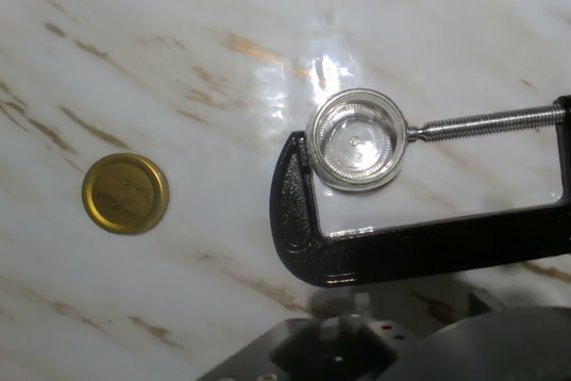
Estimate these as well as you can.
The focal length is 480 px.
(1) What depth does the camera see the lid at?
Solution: The lid sits about 42 cm away.
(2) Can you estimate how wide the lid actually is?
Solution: About 7 cm across.
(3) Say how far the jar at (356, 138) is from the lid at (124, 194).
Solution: Just about 21 cm.
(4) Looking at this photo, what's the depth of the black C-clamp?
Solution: The depth is 42 cm.
